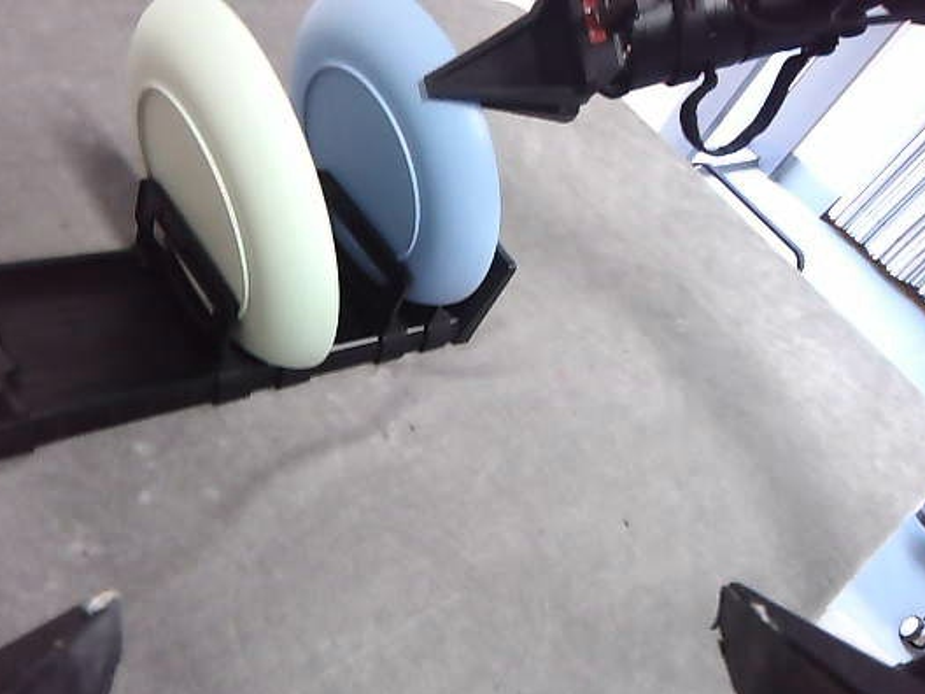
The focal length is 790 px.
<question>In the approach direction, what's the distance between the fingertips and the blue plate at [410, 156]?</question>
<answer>Approx. 31.1 centimetres</answer>
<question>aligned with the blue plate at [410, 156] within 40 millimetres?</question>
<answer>No</answer>
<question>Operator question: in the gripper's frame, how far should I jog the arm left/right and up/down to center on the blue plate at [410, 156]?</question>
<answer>Left by 0.7 centimetres and up by 5.6 centimetres</answer>
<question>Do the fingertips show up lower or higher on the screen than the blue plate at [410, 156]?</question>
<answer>Lower</answer>
